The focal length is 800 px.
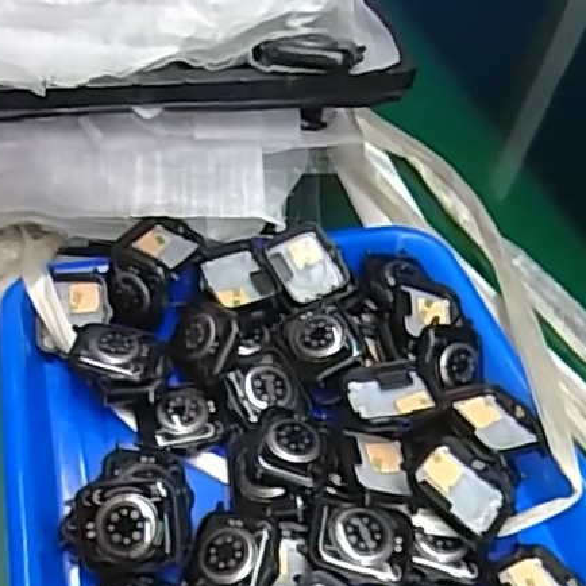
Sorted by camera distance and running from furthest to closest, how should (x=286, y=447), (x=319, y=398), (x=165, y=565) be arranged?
(x=319, y=398) → (x=286, y=447) → (x=165, y=565)

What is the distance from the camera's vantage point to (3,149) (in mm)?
384

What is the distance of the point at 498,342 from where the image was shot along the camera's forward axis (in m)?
0.420

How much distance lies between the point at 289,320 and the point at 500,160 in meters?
0.787

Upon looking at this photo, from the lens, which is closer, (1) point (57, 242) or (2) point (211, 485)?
(2) point (211, 485)

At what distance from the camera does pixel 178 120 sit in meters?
0.399

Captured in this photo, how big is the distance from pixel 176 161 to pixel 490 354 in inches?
7.30

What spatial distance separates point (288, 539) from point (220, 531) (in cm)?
3.1

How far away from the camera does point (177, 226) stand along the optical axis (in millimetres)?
432

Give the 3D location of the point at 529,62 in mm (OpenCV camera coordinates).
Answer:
(286, -281, 1024)

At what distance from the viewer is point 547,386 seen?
390mm

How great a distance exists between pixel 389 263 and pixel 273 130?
0.329 feet

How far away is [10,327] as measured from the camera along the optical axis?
1.317 feet

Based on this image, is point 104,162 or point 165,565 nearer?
point 165,565

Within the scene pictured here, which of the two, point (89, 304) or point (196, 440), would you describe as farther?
point (89, 304)

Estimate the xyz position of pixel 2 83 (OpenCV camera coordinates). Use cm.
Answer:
(-13.2, -9.6, 35.2)

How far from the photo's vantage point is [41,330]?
402mm

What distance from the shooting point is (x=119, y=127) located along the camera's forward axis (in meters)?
0.394

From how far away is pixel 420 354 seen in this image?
0.400m

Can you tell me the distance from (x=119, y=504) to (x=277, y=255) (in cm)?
17.5

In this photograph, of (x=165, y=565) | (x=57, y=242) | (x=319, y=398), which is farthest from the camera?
(x=57, y=242)

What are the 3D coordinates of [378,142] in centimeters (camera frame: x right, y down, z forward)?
(5.8, -10.4, 56.3)

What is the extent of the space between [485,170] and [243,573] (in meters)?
0.904
